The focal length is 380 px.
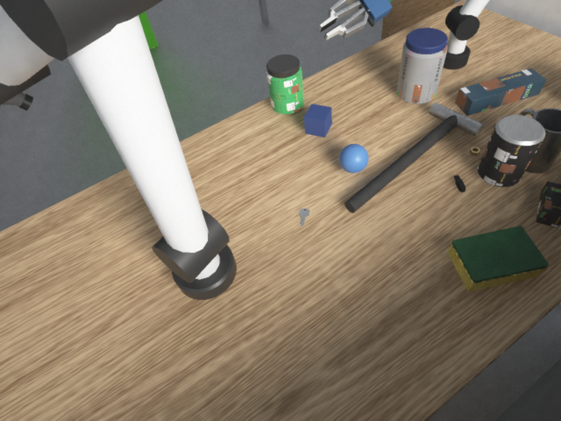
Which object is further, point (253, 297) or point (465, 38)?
point (465, 38)

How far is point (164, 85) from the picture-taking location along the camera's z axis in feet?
8.614

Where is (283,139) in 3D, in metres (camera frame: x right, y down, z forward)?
(0.007, -0.155, 0.835)

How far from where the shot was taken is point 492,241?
587mm

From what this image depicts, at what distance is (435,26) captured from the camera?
104.2 cm

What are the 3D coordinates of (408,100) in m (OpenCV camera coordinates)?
(0.286, -0.246, 0.851)

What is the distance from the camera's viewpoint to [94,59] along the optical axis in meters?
0.274

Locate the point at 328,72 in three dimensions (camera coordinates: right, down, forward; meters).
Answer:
(0.122, -0.353, 0.970)

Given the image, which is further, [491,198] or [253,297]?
[491,198]

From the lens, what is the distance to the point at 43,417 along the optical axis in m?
0.540

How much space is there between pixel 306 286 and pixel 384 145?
0.357 meters

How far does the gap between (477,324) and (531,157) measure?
0.298m

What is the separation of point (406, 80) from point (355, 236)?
0.388 metres

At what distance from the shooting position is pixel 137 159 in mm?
366

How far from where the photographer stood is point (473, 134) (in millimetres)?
767

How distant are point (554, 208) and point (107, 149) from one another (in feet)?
7.397

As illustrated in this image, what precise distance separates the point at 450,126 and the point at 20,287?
34.35 inches

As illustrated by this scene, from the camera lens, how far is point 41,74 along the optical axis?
0.556 metres

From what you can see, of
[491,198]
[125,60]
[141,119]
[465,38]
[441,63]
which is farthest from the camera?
[465,38]

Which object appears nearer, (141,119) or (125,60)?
(125,60)

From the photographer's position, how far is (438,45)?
0.750 metres

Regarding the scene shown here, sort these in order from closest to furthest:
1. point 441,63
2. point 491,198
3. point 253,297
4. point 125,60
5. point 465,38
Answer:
point 125,60 → point 253,297 → point 491,198 → point 441,63 → point 465,38

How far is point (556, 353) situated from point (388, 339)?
45.60 inches
